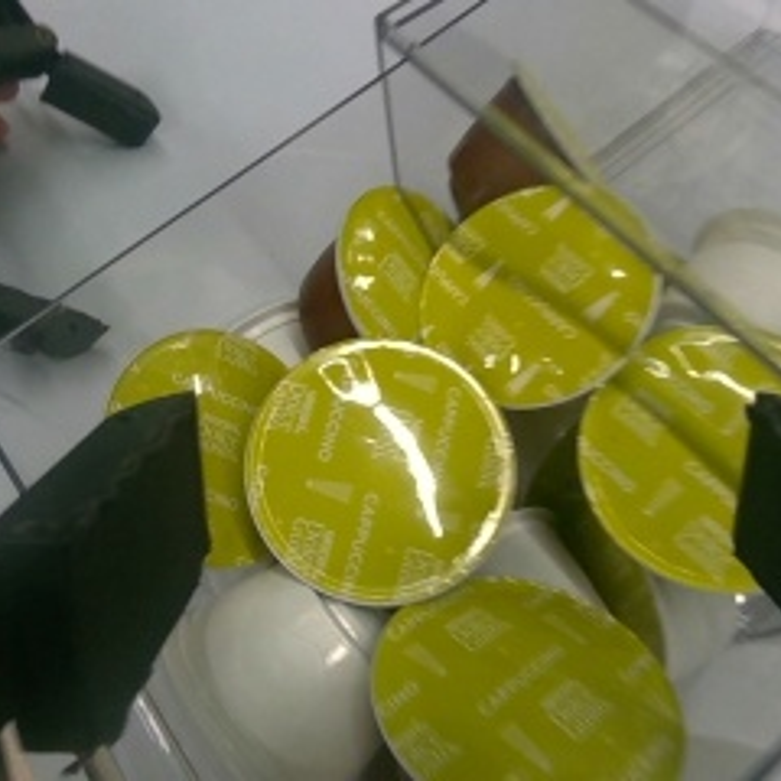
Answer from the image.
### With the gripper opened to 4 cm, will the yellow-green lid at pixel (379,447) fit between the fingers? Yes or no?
No

